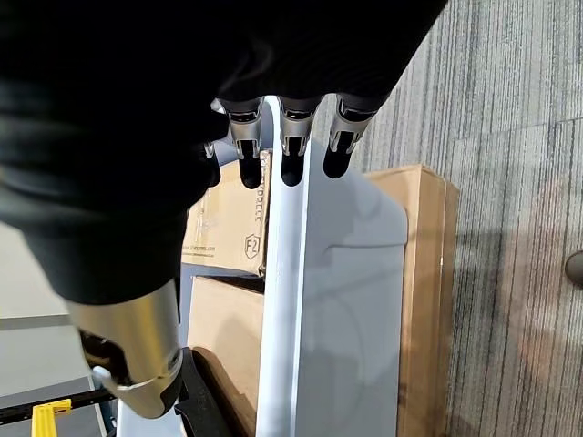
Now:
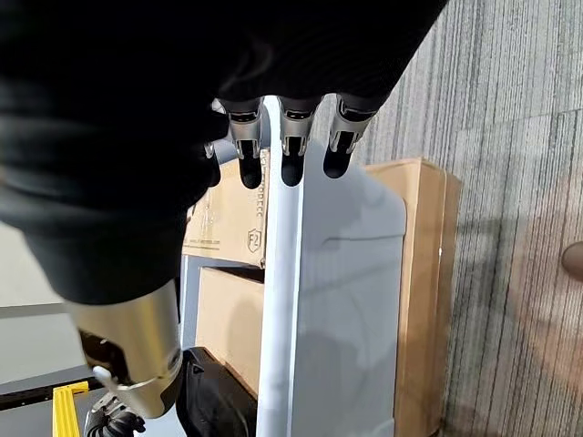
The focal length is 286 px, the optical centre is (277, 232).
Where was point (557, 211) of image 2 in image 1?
[558, 220]
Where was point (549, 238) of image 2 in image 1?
[551, 246]
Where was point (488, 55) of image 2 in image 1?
[484, 66]
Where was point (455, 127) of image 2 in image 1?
[451, 136]
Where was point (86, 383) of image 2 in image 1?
[68, 401]
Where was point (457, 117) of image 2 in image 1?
[454, 127]
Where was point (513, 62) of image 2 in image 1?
[508, 73]
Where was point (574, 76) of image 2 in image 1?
[570, 86]
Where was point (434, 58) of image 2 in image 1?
[430, 70]
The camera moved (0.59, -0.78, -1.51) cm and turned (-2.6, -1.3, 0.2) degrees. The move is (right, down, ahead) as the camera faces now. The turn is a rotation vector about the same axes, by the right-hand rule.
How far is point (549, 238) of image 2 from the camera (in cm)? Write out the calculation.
In image 1: (551, 246)
Lens distortion: small
Without the rotation = (551, 246) rotated by (2.6, 1.3, -0.2) degrees = (563, 232)
Shift in x = 563 - 549 = 14 px
Pixels from centre = 563 - 277 = 286 px
Depth = (focal length * move right - pixels from centre * move ahead) / shift = (286 * 0.59 - 286 * (-1.51)) / 14 = (168.74 - (-431.86)) / 14 = 600.6 / 14 = 42.9 cm
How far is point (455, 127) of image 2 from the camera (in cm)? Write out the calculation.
In image 1: (451, 136)
Lens distortion: small
Without the rotation = (451, 136) rotated by (2.6, 1.3, -0.2) degrees = (463, 119)
Shift in x = 463 - 455 = 8 px, too small to triangulate
Estimated depth ≈ 53.7 cm
